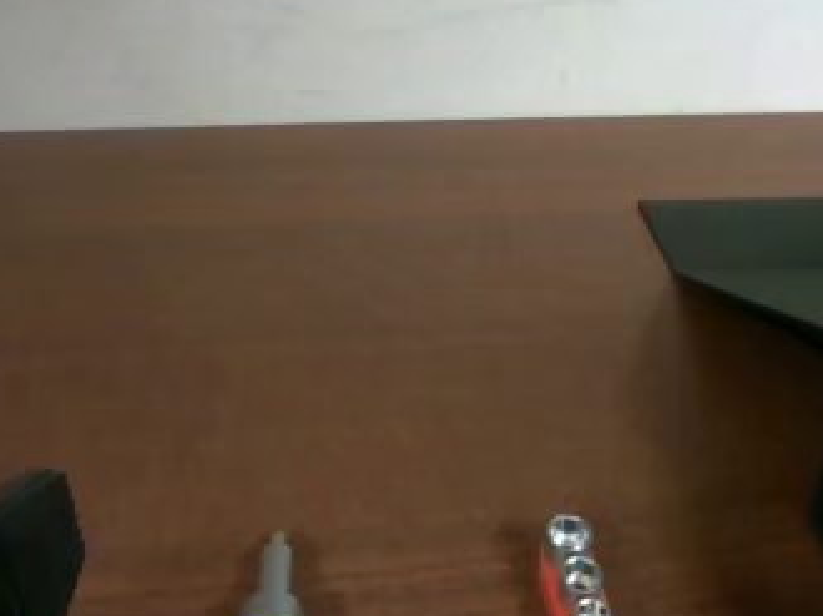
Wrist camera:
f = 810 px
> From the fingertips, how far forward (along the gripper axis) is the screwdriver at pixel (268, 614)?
around 3.8 inches
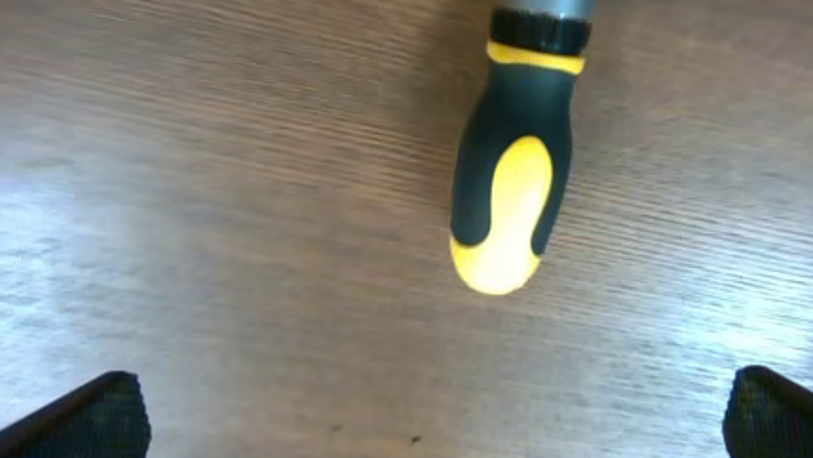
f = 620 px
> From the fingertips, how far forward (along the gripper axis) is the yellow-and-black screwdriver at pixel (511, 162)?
around 2.5 inches
